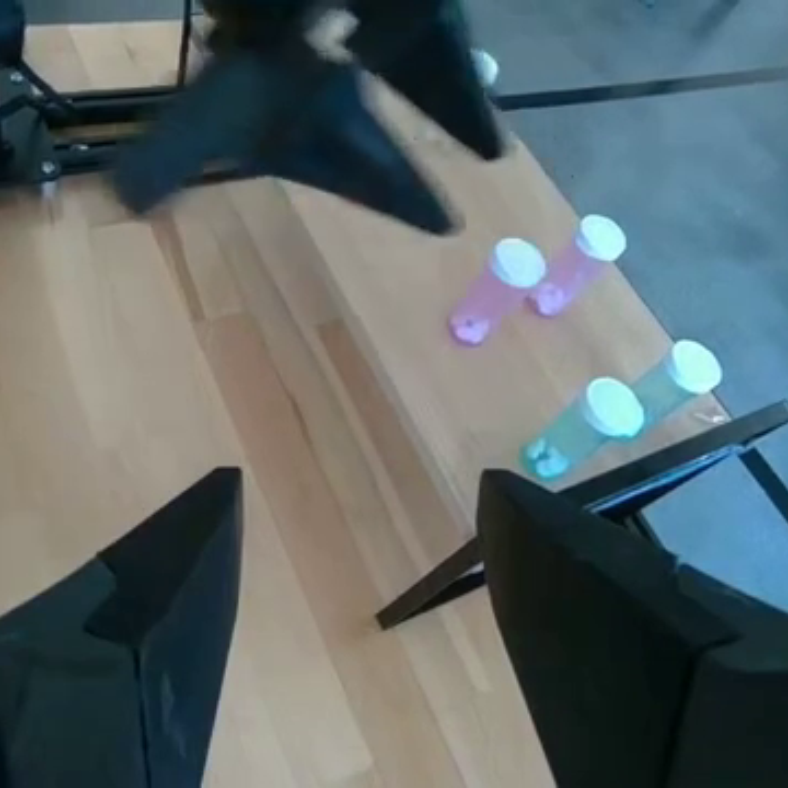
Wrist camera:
To approach the pink bottle seen at [513, 274] from its side facing away from the gripper, should you come in from the right or left, in the camera's view?
Answer:
right
If the pink bottle seen at [513, 274] were shoved to the left across the picture, would it head toward the edge or the middle?
Answer:
the middle
